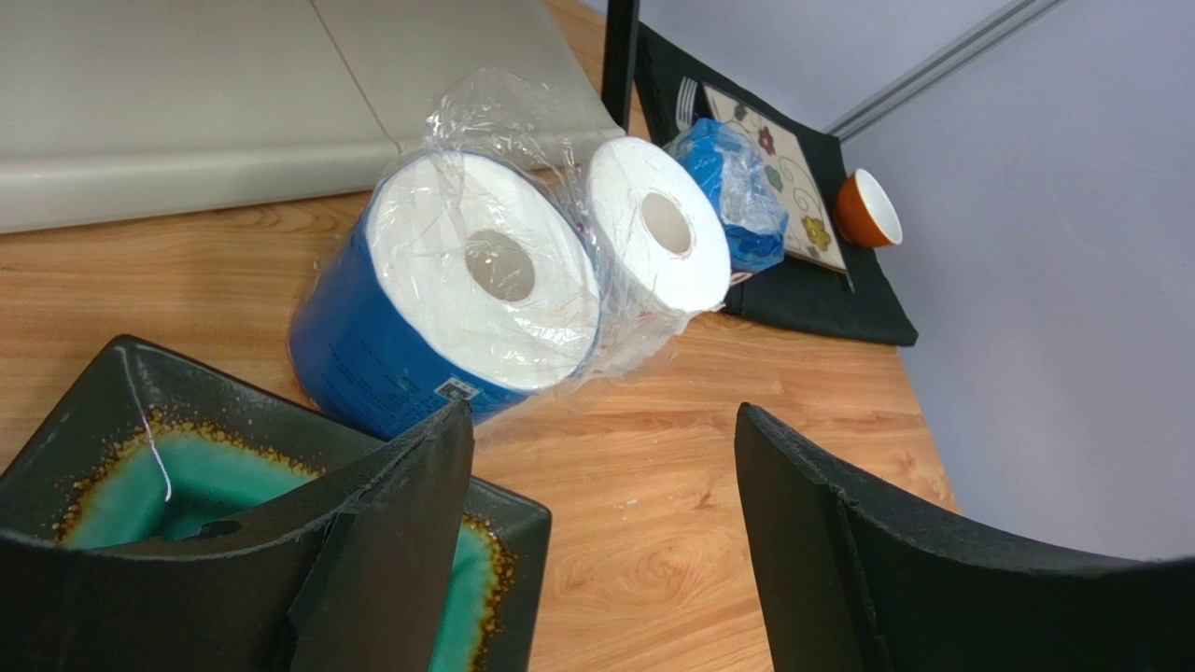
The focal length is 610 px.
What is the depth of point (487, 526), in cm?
29.9
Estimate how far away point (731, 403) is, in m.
0.516
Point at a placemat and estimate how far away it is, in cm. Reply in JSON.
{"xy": [828, 301], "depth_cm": 70.4}
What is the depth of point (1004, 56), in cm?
81.4
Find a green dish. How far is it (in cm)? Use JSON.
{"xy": [183, 476], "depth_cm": 22.9}
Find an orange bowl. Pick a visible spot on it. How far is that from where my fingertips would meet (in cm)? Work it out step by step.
Where the fingertips would meet: pixel (602, 419), depth ≈ 14.9 cm
Orange bowl: pixel (870, 210), depth ≈ 79.5 cm
Ahead = object depth − fingertip depth = 79.5 − 14.9 = 64.6 cm
Right of the fingertips ≈ 35.0 cm
Down from the fingertips ≈ -19.2 cm
Total distance = √(ahead² + right² + down²) = √(64.6² + 35.0² + (-19.2)²) = 75.9 cm
